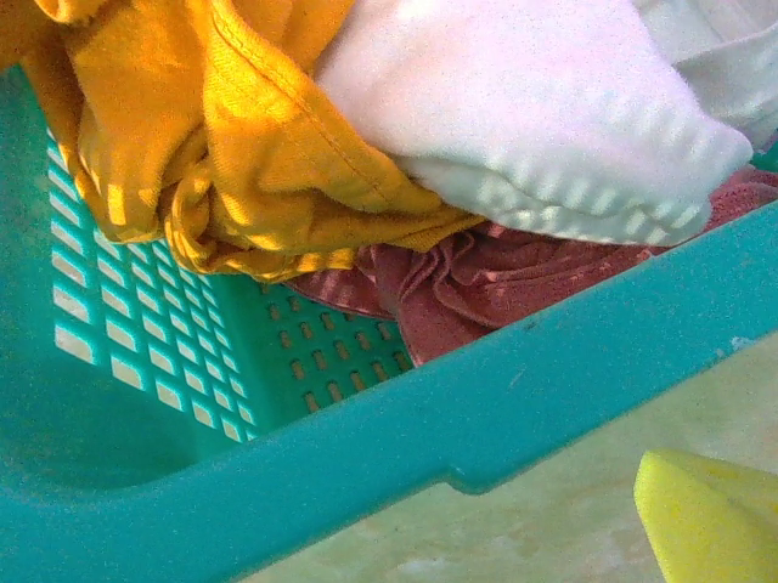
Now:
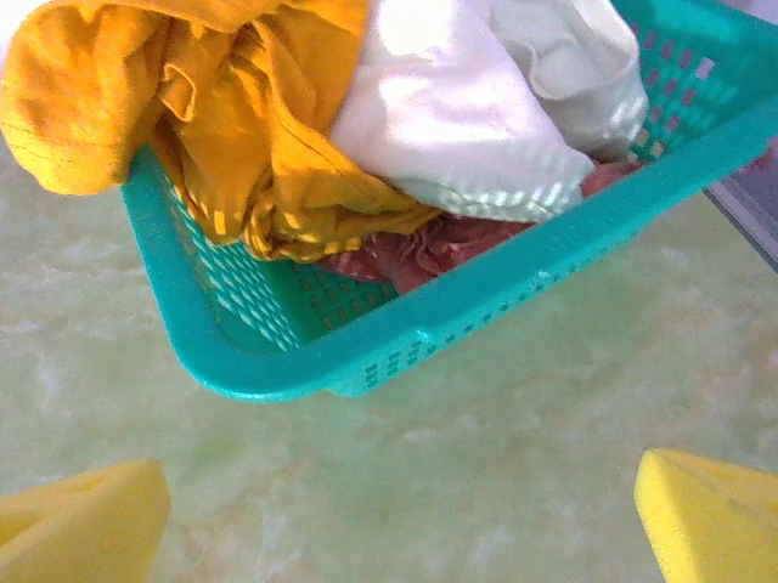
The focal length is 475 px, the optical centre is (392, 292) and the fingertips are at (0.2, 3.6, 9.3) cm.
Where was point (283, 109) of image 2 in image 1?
[225, 6]
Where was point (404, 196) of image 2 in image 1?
[423, 190]
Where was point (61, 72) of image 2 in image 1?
out of view
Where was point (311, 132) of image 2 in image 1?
[272, 53]
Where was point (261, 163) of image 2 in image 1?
[195, 112]
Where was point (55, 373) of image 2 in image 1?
out of view
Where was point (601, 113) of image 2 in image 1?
[735, 89]
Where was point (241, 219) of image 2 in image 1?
[152, 201]
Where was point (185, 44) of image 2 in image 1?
out of view
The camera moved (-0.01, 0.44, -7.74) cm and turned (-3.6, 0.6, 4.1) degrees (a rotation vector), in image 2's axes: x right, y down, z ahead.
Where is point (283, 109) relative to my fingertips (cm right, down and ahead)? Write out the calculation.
In image 1: (225, 6)
Lens distortion: small
Without the rotation = (225, 6) rotated by (3.6, -0.6, -4.1) degrees = (190, -24)
Parallax in y = -24 - 109 = -133 px
Pixels from centre = -24 - 292 = -316 px
Depth = (focal length * move down - pixels from centre * move ahead) / parallax = (475 * 0.44 - (-316) * (-7.74)) / (-133) = (209 - 2445.84) / (-133) = -2236.84 / (-133) = 16.8 cm
Right of the camera = (x - centre x) * depth / focal length = (283 - 392) * 16.8 / 475 = -3.9 cm
Down from the camera = (y - centre y) * depth / focal length = (109 - 292) * 16.8 / 475 = -6.5 cm
Offset = (right, down, depth) - fingertips = (-3.9, -6.5, 16.8) - (0.2, 3.6, 9.3) = (-4.1, -10.1, 7.5) cm
Would closing now pinch that exact spot? no
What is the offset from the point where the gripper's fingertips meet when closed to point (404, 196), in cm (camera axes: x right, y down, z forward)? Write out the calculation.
In image 1: (423, 190)
Lens distortion: small
Without the rotation = (423, 190) rotated by (3.6, -0.6, -4.1) degrees = (410, 157)
Parallax in y = 157 - 196 = -39 px
Pixels from centre = 157 - 292 = -135 px
Depth = (focal length * move down - pixels from centre * move ahead) / parallax = (475 * 0.44 - (-135) * (-7.74)) / (-39) = (209 - 1044.9) / (-39) = -835.9 / (-39) = 21.4 cm
Right of the camera = (x - centre x) * depth / focal length = (404 - 392) * 21.4 / 475 = 0.5 cm
Down from the camera = (y - centre y) * depth / focal length = (196 - 292) * 21.4 / 475 = -4.3 cm
Offset = (right, down, depth) - fingertips = (0.5, -4.3, 21.4) - (0.2, 3.6, 9.3) = (0.3, -7.9, 12.1) cm
Would closing now pinch that exact spot? no
